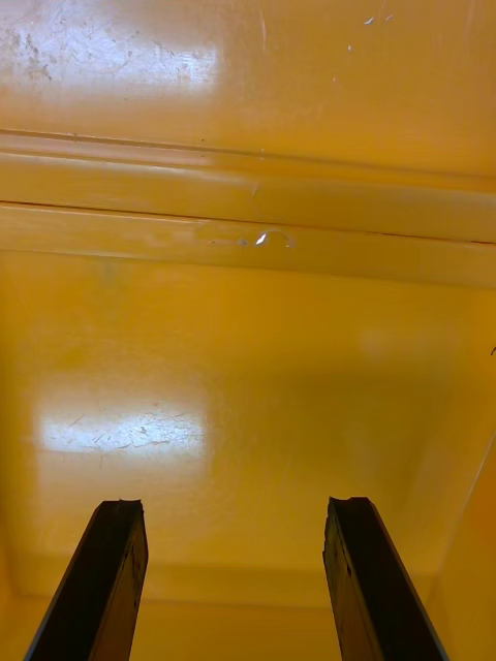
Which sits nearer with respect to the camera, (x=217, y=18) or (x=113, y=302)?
(x=217, y=18)

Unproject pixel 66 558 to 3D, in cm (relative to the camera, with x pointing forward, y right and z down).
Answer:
(27.3, -11.7, 16.2)

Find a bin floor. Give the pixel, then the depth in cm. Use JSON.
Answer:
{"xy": [248, 362], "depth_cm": 21.6}

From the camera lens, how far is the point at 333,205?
0.412 feet

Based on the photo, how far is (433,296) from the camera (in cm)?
20.4

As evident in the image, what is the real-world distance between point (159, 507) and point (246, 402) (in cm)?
9.6

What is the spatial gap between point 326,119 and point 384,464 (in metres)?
0.19

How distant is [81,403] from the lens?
0.740 feet

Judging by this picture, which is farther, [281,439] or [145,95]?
[281,439]

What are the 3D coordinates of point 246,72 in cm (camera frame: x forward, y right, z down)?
(16.5, 0.3, -10.2)

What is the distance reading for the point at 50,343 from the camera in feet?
0.69

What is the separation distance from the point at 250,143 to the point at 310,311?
0.277ft

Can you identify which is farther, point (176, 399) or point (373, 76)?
point (176, 399)

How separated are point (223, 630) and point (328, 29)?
0.36m

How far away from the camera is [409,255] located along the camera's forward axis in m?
0.13

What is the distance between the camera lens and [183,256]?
0.13m

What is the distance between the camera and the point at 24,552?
270 millimetres

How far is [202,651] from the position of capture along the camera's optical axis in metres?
0.28
